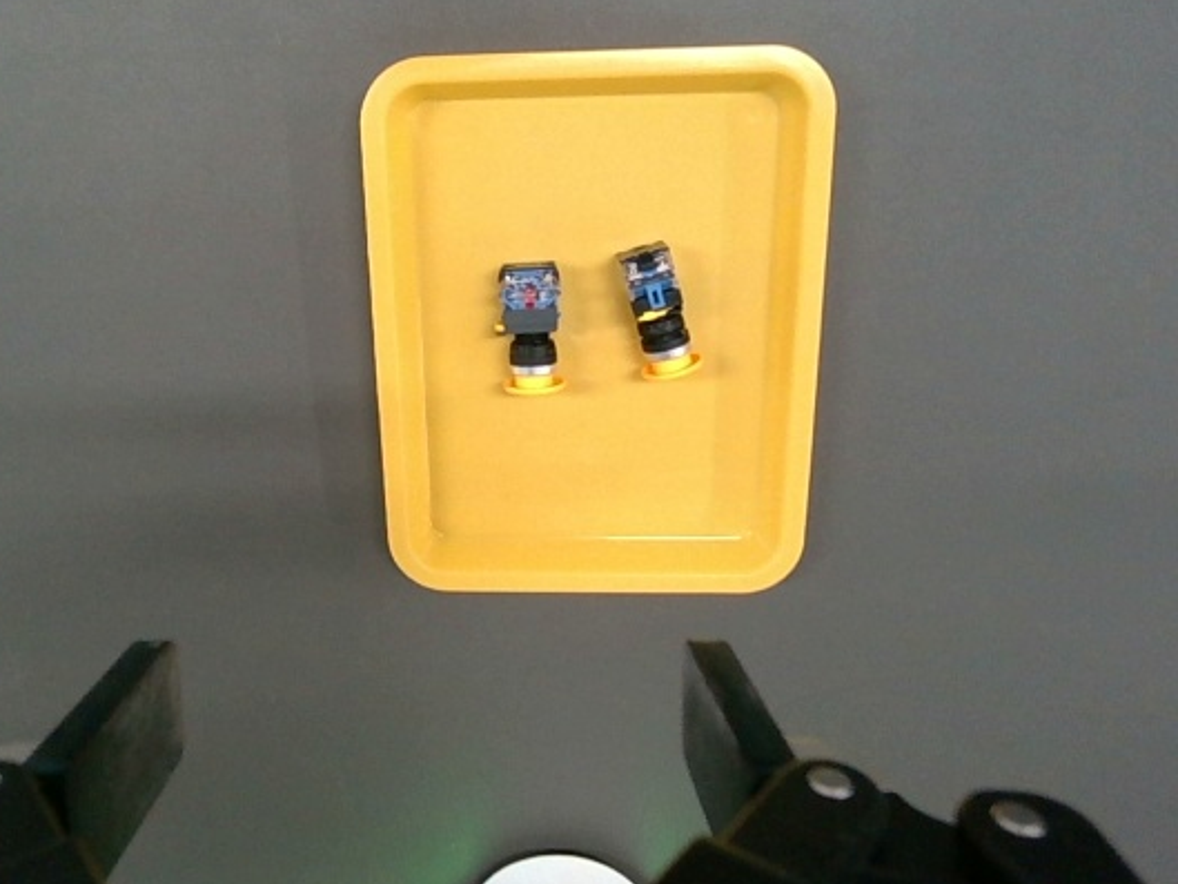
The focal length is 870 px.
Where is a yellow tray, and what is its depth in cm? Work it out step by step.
Pixel: (622, 482)
Edges: (597, 52), (597, 591)
Apparent size = 591 - 52 = 539 px
Actual size: about 33.6 cm
Distance = focal length * actual size / apparent size = 870 * 33.6 / 539 = 54.2 cm
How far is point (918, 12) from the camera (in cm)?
48.0
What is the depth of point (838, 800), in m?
0.100
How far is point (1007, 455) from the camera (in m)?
0.545
